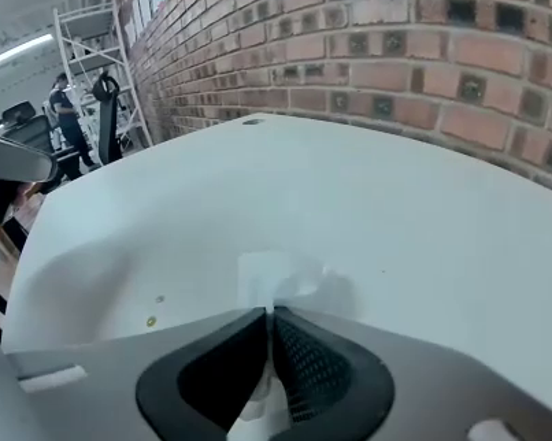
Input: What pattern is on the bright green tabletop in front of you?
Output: The tabletop isn't green; it's white and mostly plain.
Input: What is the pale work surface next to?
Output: The pale work surface is next to a brick wall.
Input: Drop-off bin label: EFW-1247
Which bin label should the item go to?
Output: The item should go to the bin labelled EFW-1247.
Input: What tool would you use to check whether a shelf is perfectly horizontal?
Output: A spirit level.
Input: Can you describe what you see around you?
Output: My gripper's dark fingertips are over a white surface with a few small marks or bits on it. A brick wall runs along behind it, and at the left there is a white metal rack, some dark equipment and a person in dark clothes.
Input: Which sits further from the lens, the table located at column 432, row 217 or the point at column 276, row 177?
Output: point at column 276, row 177
